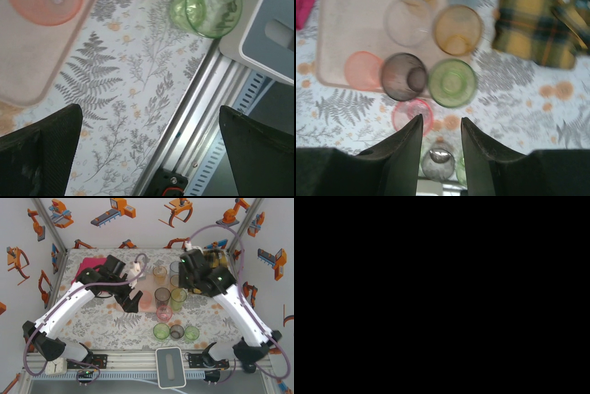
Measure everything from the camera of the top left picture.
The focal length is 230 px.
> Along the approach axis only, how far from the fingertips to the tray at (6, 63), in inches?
5.7 inches
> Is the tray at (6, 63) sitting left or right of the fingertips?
left
